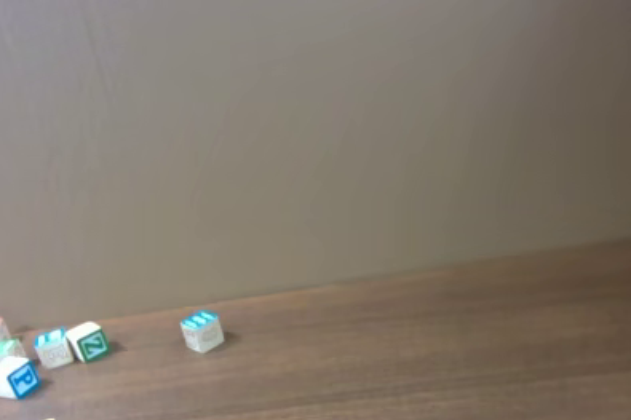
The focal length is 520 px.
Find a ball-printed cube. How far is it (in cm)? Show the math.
Position in the image: (15, 380)
Edge pixels: (5, 360), (22, 396)
Apparent size = √((22 − 5)² + (396 − 360)²) = 40 px
Physical size ≈ 4.0 cm
Distance = focal length × physical size / apparent size = 520 × 4.0 / 40 = 52.0 cm
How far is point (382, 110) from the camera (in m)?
0.556
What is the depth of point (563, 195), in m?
0.599
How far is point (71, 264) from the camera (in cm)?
62.2
